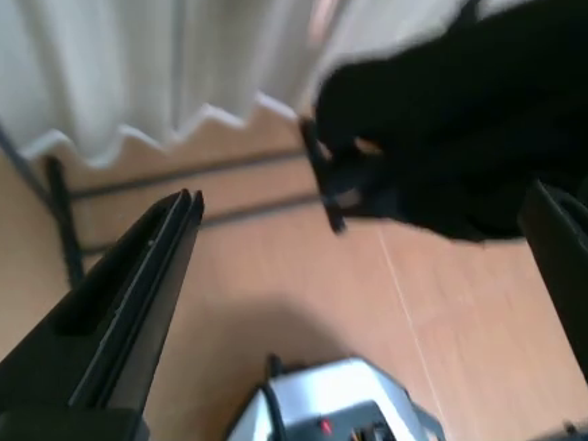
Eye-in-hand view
Prompt: Could you estimate how far the spot at pixel <105, 112> is from the camera?
Response: About 1.17 m

Prompt: Is the camera more than 3 m away from the spot at pixel <312, 185>? Answer yes or no.
Response: No

Prompt: Find which of the spot at pixel <28, 296> and the spot at pixel <332, 300> lies farther from the camera.
Response: The spot at pixel <332, 300>

